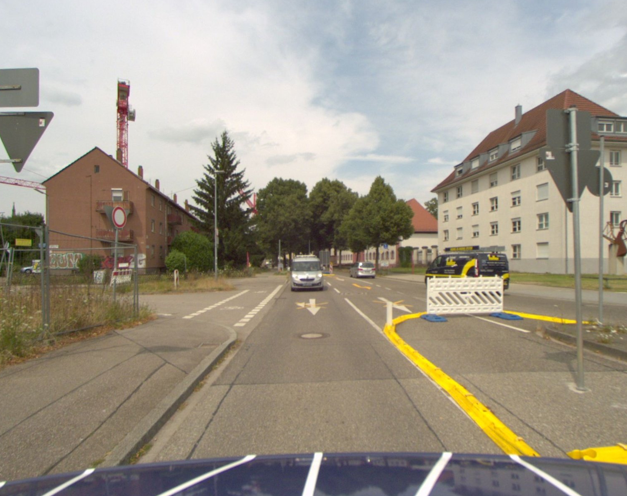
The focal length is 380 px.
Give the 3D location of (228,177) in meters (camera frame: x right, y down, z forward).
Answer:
(-11.14, -9.15, 50.57)

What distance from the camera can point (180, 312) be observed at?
13235 millimetres

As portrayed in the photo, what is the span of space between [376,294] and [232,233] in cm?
3381

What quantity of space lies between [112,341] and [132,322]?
5.99ft

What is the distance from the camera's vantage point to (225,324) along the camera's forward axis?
412 inches

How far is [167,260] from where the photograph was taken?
153ft

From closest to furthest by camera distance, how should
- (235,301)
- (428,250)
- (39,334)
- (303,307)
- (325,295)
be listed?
(39,334), (303,307), (235,301), (325,295), (428,250)

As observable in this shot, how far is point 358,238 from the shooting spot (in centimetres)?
5119

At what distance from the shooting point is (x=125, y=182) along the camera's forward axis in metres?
39.0

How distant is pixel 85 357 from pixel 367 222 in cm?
3771

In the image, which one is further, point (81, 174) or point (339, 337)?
point (81, 174)

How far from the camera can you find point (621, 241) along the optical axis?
1162 inches

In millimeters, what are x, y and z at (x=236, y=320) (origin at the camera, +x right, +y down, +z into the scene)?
(-2274, 2145, 11235)

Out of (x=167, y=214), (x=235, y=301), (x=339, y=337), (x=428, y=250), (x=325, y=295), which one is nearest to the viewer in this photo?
(x=339, y=337)

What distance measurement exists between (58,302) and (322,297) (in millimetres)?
11711

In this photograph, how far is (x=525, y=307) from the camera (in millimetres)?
13093

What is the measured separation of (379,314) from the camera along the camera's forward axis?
11.8 meters

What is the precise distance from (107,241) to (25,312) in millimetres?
35907

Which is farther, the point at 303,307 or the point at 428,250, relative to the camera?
the point at 428,250

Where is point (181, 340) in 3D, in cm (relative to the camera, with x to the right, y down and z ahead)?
(-278, 195, 800)

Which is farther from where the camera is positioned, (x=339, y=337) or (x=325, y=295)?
(x=325, y=295)

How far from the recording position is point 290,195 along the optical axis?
6531 centimetres

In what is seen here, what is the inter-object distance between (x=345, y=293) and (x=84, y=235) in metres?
31.0
